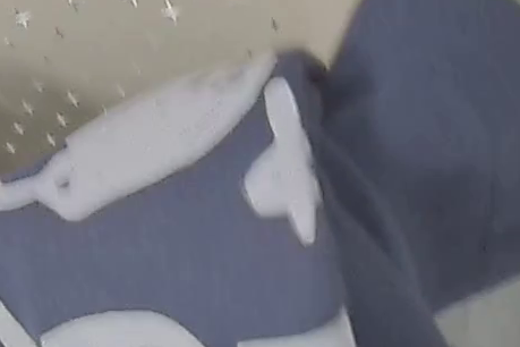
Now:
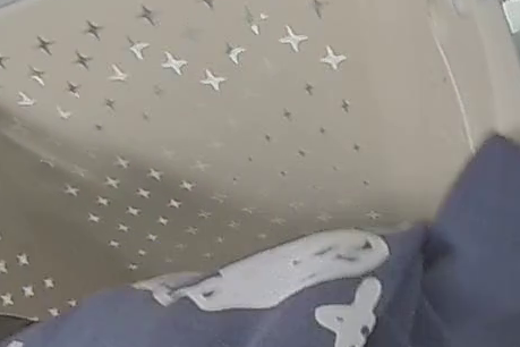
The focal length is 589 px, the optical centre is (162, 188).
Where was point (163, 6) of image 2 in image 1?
out of view
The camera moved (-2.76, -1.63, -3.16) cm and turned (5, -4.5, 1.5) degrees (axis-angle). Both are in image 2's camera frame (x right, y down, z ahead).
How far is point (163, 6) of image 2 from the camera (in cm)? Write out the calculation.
Match in image 1: out of view, so can't triangulate
Depth by eye: about 35.2 cm
